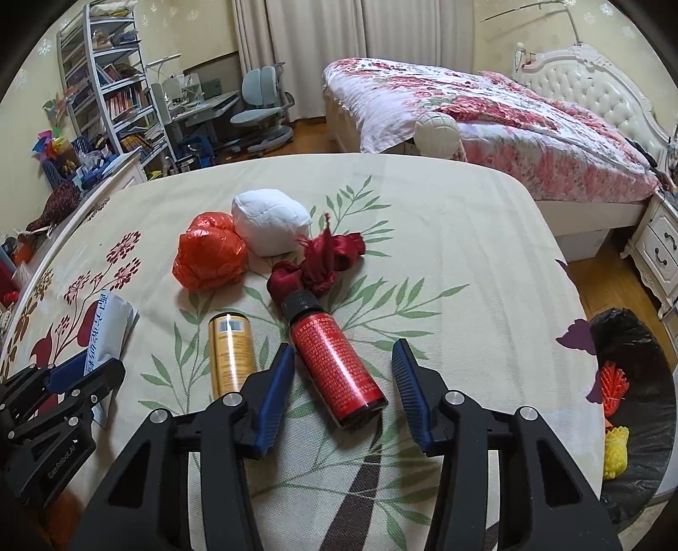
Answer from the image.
camera to the dark red cloth scrap @ (318, 265) distance pls

135 mm.

camera to the tablecloth @ (445, 237) distance pls

176 mm.

camera to the point at (156, 388) distance pls

117 mm.

camera to the yellow bottle @ (231, 352) distance pls

111 mm.

camera to the point at (347, 291) distance pls

152 mm.

camera to the orange plastic bag @ (210, 254) distance pls

133 mm.

At what distance from the camera does the point at (449, 109) appear?

431 mm.

camera to the red bottle @ (337, 365) distance pls

103 mm.

